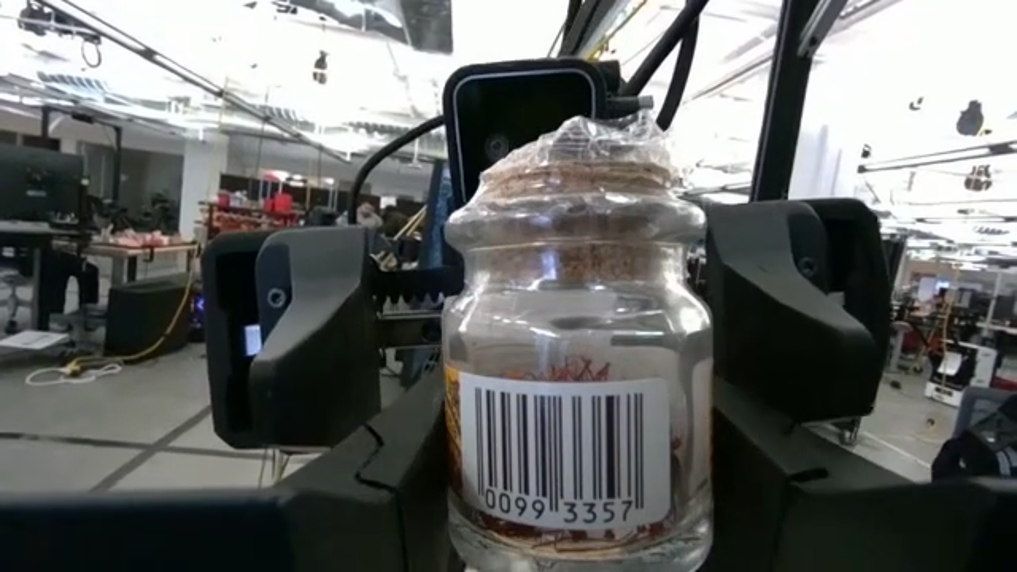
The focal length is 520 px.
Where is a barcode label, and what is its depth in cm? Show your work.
Position in the image: (566, 444)
Opposite edges: (462, 449), (672, 456)
Span in the image = sqrt((672 - 462)^2 + (456 - 449)^2) = 210 px
Physical span: about 2.9 cm
Depth = focal length * physical span / span in the image = 520 * 2.9 / 210 = 7.2 cm
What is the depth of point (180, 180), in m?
5.32
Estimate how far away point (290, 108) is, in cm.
529.1
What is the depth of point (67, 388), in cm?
349.5
